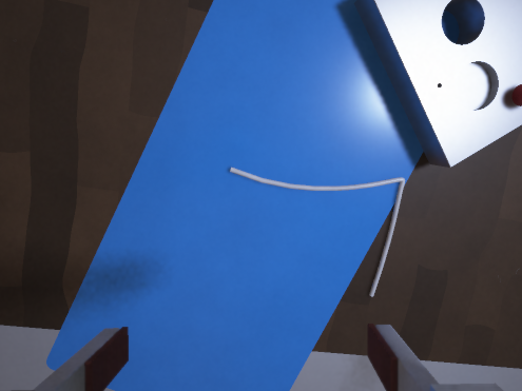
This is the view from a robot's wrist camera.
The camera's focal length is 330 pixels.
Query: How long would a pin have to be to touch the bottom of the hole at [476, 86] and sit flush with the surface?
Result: 0.9 cm
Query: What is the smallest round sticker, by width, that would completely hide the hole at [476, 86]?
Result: 4.1 cm
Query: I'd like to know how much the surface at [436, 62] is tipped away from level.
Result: 0°
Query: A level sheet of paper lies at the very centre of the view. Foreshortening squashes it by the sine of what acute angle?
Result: 79°
